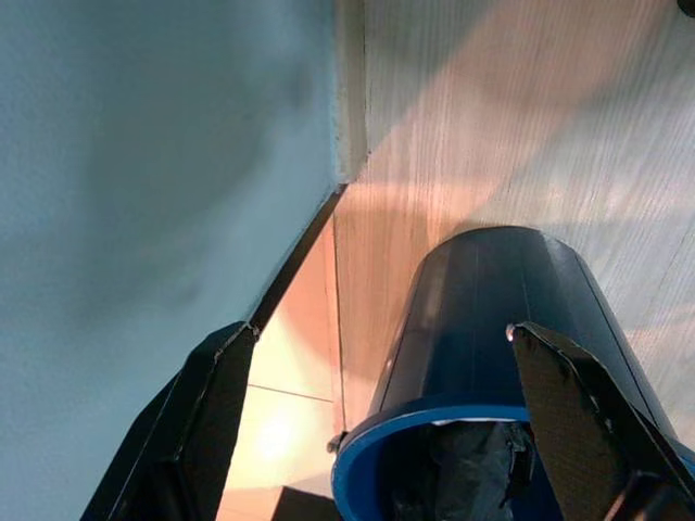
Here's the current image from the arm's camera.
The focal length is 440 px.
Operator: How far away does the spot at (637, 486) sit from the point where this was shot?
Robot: 2.7 in
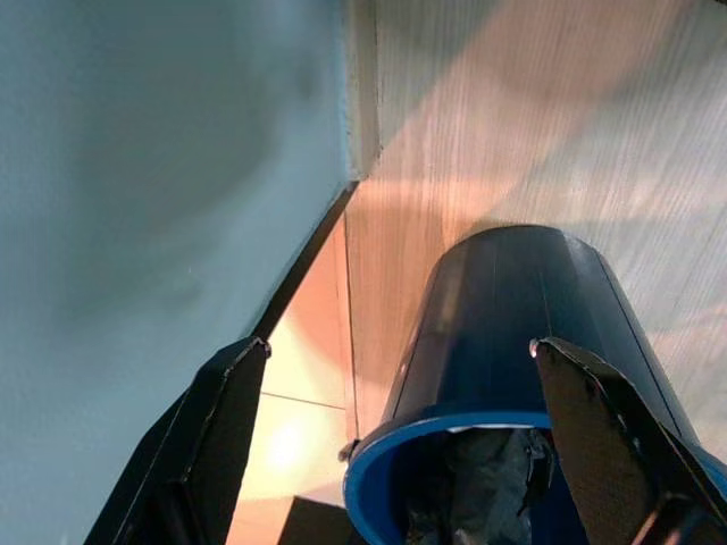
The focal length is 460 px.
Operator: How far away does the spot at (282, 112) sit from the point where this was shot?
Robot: 14.0 in
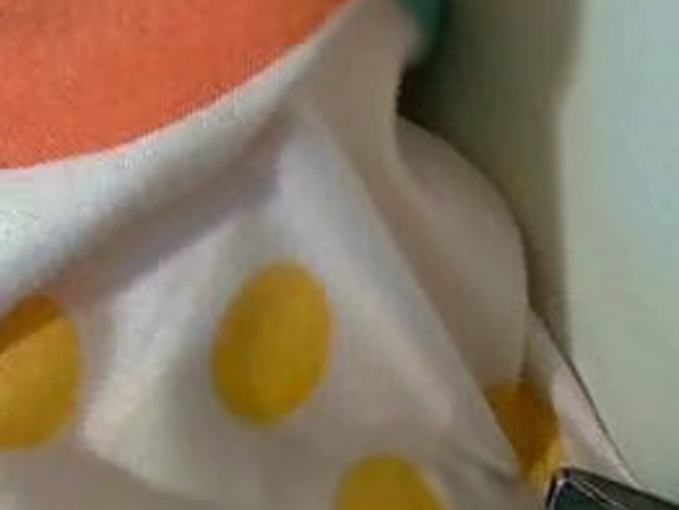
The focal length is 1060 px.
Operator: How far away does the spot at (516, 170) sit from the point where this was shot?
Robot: 4.6 in
